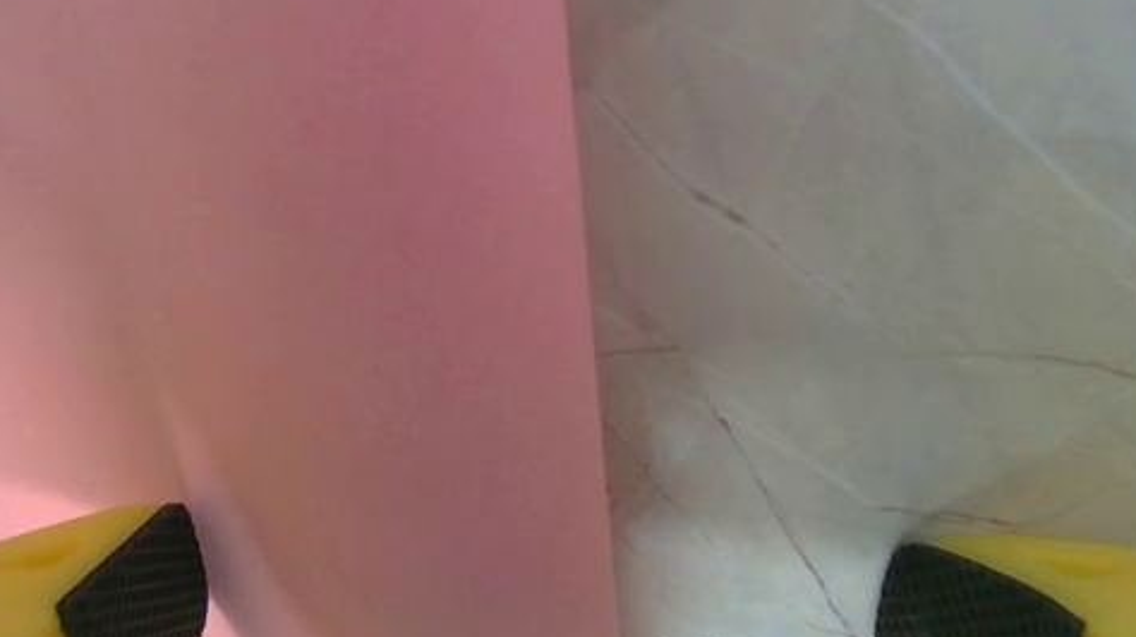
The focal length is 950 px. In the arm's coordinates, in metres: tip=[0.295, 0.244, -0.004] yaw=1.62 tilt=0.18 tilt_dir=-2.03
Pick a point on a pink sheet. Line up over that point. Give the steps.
Pink sheet: at (185, 168)
Where the gripper would land: (559, 550)
Offset right in the image ≈ -0.030 m
Offset up in the image ≈ 0.041 m
Image right, in the arm's axes = (cos(yaw), sin(yaw)) = (cos(1.62), sin(1.62)) = (-0.049, 0.999)
Image up, in the arm's axes = (-sin(yaw), cos(yaw)) = (-0.999, -0.049)
Move = offset right * image right + offset up * image up = -0.030 * (-0.049, 0.999) + 0.041 * (-0.999, -0.049) = (-0.039, -0.032) m
Goal = tip + move = (0.295, 0.244) + (-0.039, -0.032) = (0.256, 0.212) m
Distance to move = sqrt((-0.039)^2 + (-0.032)^2) = 0.050 m
Lined up already (within 0.02 m)? 0.050 >= 0.02, so no
